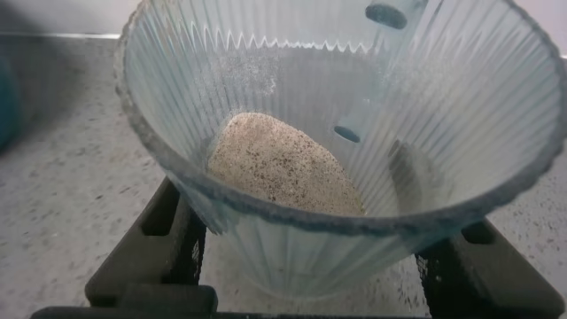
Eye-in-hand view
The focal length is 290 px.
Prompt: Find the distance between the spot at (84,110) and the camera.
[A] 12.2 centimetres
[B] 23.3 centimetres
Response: [B]

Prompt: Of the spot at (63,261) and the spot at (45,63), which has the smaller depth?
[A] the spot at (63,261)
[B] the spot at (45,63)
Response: [A]

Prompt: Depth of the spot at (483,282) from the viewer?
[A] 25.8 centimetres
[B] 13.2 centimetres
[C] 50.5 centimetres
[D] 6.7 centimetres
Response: [D]

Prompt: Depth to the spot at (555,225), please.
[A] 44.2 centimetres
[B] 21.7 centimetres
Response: [B]

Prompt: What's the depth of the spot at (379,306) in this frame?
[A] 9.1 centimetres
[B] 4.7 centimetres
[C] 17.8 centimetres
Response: [C]

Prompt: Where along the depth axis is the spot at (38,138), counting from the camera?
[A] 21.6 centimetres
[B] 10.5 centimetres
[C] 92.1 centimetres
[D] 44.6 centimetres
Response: [A]

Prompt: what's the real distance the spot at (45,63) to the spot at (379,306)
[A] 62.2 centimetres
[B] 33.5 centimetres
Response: [B]

